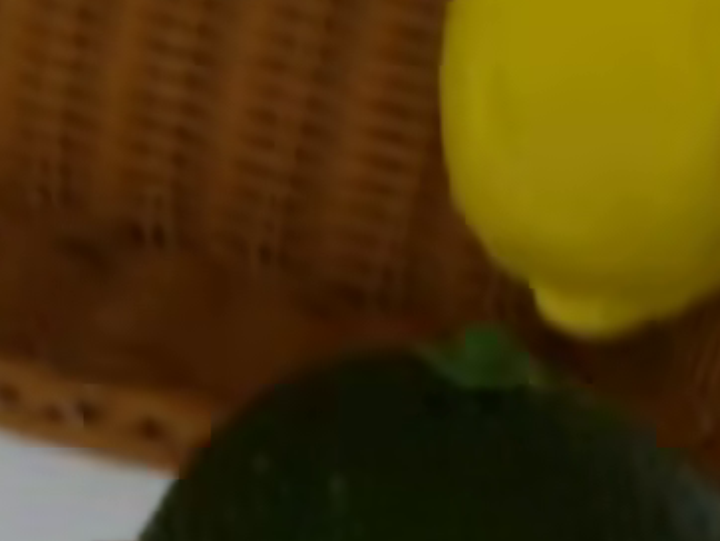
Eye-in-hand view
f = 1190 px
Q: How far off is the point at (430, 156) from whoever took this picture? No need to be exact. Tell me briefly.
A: Maybe 261 millimetres.
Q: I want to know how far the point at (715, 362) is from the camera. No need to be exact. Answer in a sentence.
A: It's about 234 millimetres away.
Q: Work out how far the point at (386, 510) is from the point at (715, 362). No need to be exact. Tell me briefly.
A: About 166 millimetres.
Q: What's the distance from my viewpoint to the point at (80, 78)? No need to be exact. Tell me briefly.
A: Around 266 millimetres.
